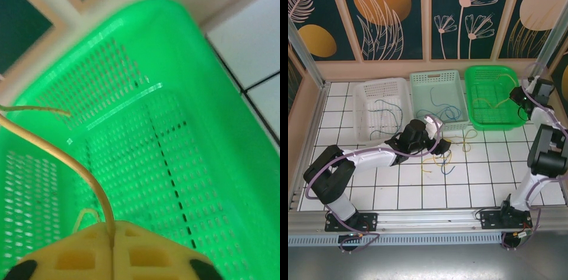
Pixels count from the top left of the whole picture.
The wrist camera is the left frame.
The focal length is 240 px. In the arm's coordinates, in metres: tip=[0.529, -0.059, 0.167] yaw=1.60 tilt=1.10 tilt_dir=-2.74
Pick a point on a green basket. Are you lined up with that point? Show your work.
Green basket: pixel (216, 90)
Spot straight below the gripper: (216, 257)
Error right in the picture ~ 0.046 m
Error up in the picture ~ 0.087 m
Picture right, in the arm's axes = (cos(yaw), sin(yaw)) = (cos(1.60), sin(1.60)) = (-0.029, 1.000)
Picture up, in the arm's axes = (-sin(yaw), cos(yaw)) = (-1.000, -0.029)
Move = error right * picture right + error up * picture up = 0.046 * (-0.029, 1.000) + 0.087 * (-1.000, -0.029) = (-0.088, 0.043) m
New position = tip + move = (0.529, -0.059) + (-0.088, 0.043) = (0.441, -0.016) m
Distance to move = sqrt((-0.088)**2 + 0.043**2) = 0.098 m
Lined up (within 0.02 m)? 0.098 >= 0.02, so no
